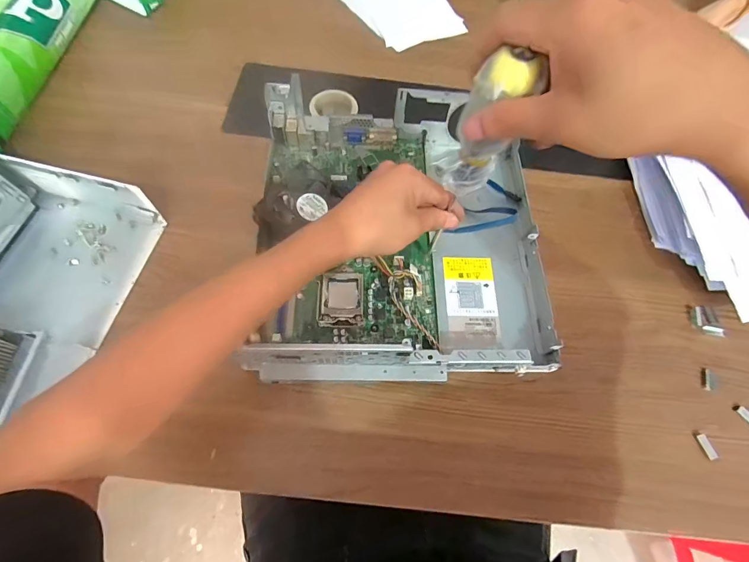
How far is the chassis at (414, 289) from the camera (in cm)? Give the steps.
Endpoints: (239, 355), (561, 355)
Real span: about 36.3 cm
Span in the image = 561 - 239 = 322 px
Focal length: about 370 px
Distance from the camera = focal length * real span / span in the image = 370 * 36.3 / 322 = 41.7 cm
